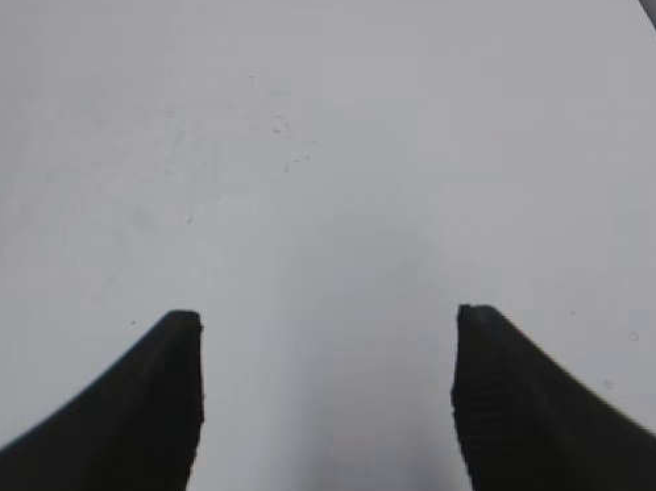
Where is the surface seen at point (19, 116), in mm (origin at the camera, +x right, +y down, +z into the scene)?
(-235, -98, 495)

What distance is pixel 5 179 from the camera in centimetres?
45.9

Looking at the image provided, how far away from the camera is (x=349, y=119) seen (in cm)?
49.5

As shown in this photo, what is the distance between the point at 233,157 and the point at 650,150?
30.9cm

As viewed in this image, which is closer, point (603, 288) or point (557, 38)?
point (603, 288)

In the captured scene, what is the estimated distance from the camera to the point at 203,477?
1.130ft

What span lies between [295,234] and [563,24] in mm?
325

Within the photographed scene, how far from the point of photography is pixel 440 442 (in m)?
0.35

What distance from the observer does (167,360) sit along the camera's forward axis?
0.10 m

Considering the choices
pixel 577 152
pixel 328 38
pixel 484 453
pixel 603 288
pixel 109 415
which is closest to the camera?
pixel 109 415

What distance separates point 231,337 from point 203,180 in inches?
4.96

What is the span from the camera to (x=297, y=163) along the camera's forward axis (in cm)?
46.9

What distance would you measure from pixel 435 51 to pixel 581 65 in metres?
0.12

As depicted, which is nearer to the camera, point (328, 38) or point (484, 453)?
point (484, 453)

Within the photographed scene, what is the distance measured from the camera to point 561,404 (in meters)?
0.09

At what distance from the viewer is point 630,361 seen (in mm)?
382

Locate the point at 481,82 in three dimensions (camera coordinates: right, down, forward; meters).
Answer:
(0.125, -0.133, 0.521)

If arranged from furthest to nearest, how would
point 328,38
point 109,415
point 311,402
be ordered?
point 328,38, point 311,402, point 109,415

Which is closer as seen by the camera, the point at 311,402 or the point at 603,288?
the point at 311,402

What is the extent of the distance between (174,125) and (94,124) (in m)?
0.06

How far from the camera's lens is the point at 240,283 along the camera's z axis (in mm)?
412

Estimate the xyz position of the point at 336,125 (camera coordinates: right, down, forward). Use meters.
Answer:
(0.007, -0.092, 0.491)

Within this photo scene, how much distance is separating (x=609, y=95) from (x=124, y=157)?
379mm
